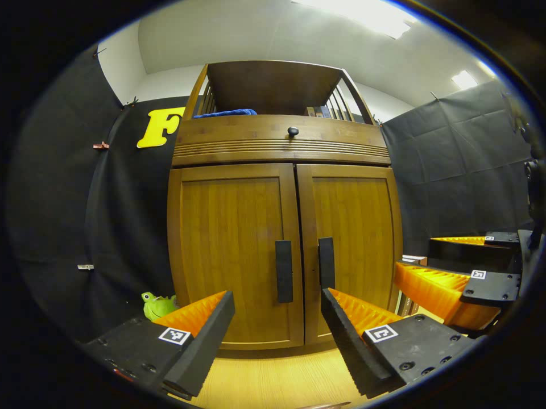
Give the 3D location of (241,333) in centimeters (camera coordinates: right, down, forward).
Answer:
(-7.7, 35.7, 33.2)

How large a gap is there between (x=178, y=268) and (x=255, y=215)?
215 millimetres

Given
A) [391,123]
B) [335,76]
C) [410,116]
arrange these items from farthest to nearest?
[391,123], [410,116], [335,76]

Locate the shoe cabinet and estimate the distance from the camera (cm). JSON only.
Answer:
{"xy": [283, 227], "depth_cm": 37.7}

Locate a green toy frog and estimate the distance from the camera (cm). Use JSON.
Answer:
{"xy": [157, 304], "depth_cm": 38.1}

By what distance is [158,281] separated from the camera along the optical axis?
67.4 centimetres

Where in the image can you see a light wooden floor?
[280,380]

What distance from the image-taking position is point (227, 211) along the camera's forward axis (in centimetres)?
37.0

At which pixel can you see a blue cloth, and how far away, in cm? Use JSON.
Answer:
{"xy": [232, 112], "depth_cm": 45.9}

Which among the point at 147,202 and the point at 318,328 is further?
the point at 147,202

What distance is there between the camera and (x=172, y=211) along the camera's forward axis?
346mm

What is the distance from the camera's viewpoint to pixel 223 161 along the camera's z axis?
0.386 m

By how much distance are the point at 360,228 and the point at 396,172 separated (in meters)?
1.006

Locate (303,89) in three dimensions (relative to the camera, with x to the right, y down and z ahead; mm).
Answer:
(144, -614, 685)

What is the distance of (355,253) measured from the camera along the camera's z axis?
38.1 cm

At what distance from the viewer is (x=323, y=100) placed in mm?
755

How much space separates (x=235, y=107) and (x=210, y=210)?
2.420 feet

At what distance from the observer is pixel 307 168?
0.396 m

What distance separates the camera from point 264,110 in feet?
2.791

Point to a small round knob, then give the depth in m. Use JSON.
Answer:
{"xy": [293, 132], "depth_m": 0.399}

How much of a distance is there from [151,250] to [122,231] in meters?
0.192

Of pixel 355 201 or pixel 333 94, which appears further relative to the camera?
pixel 333 94
